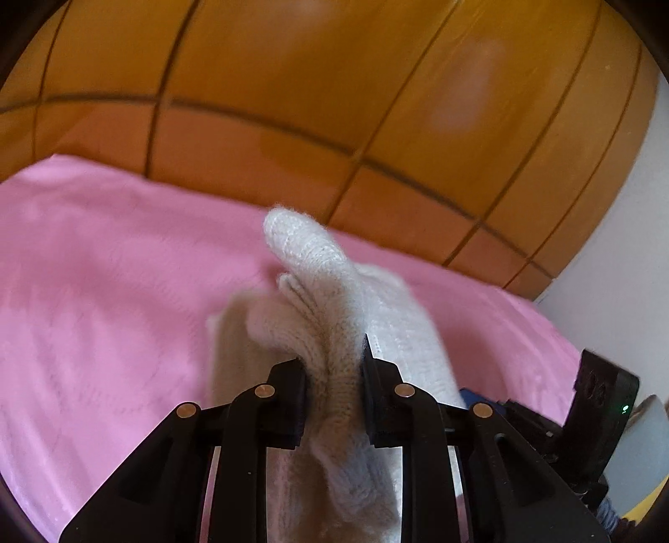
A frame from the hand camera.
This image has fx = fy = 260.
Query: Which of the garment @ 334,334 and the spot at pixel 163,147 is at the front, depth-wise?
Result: garment @ 334,334
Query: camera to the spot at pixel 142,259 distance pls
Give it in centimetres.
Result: 23.5
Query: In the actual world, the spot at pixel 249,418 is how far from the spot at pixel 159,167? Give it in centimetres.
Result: 47.4
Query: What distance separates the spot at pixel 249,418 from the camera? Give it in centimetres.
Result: 6.4
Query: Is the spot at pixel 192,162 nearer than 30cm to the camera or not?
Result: nope
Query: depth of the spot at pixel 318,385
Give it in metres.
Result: 0.096
